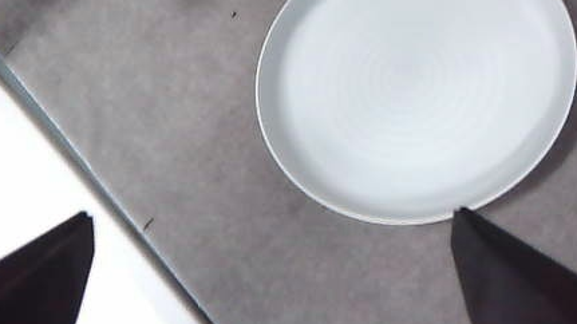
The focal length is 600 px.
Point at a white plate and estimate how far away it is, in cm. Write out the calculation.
Pixel: (418, 66)
Opposite edges: (257, 76), (576, 76)
Size in the image = 576 - 257 = 319 px
Actual size ~ 18.4 cm
Depth = focal length * actual size / size in the image = 600 * 18.4 / 319 = 34.6 cm
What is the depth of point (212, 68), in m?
0.430
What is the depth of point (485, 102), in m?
0.342
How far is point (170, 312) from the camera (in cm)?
36.8
